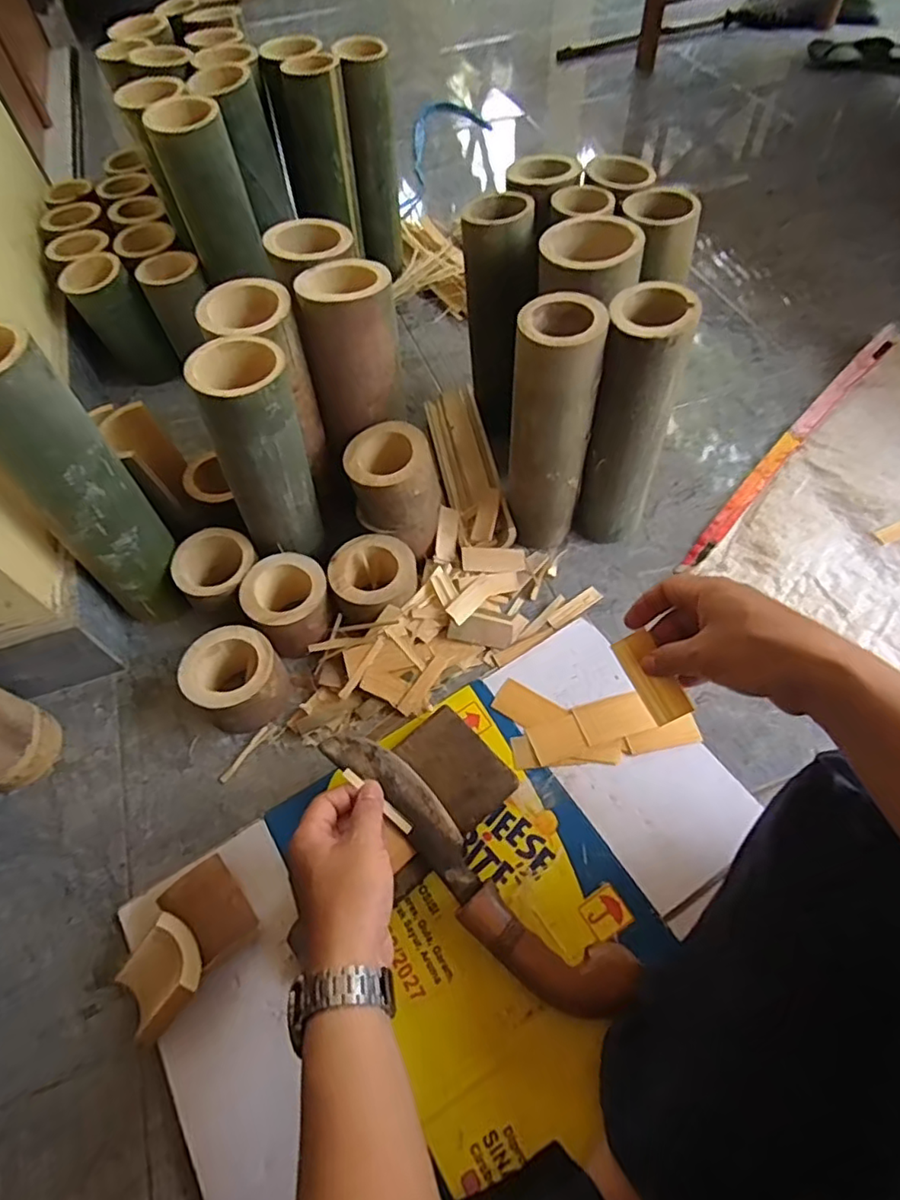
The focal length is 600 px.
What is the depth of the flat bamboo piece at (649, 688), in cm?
46.5
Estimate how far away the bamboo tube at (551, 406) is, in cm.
64.5
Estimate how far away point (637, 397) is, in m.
0.612
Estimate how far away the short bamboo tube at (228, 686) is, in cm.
62.6
